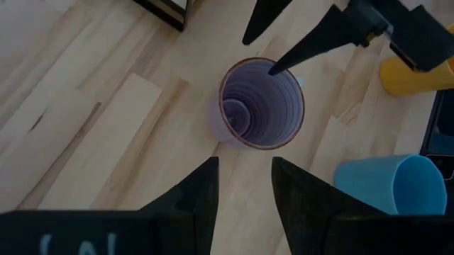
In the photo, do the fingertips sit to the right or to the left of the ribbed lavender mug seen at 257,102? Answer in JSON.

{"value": "left"}

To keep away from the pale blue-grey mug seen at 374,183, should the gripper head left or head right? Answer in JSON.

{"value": "left"}

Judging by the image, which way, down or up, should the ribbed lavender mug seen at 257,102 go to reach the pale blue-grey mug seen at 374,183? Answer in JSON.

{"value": "down"}

